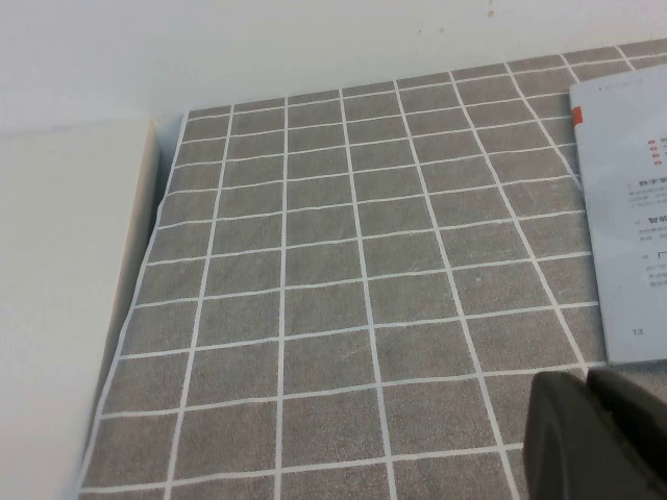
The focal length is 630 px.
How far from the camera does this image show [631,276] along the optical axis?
0.350 metres

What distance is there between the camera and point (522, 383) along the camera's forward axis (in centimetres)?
30.3

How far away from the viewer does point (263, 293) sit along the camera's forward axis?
1.228 ft

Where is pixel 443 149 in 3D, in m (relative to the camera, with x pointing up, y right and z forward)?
(0.083, 0.086, 0.478)

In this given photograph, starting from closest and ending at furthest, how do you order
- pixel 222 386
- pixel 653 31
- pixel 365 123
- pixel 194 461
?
pixel 194 461 < pixel 222 386 < pixel 365 123 < pixel 653 31

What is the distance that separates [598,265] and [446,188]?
0.386 ft

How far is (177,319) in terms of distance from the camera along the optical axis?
0.365 meters

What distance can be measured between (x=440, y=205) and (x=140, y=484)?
0.825 ft

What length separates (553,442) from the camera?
9.3 centimetres

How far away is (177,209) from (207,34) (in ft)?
0.561

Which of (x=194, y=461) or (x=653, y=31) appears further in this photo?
(x=653, y=31)

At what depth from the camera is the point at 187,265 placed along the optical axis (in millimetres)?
404

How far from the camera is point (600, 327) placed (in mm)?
324

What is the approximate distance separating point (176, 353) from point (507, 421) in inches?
6.89

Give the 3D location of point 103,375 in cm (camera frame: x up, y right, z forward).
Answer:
(-6.3, -12.1, 33.8)

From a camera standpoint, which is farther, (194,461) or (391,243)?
(391,243)

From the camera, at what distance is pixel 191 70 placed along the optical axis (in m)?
0.550

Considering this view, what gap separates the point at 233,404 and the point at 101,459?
6.5 centimetres

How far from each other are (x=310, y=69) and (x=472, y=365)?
34.4 cm

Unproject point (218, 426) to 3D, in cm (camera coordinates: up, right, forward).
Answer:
(-8.1, -5.4, 30.4)

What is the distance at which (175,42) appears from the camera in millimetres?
532

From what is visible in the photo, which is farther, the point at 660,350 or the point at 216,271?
the point at 216,271

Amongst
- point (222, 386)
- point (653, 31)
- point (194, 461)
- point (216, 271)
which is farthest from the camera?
point (653, 31)
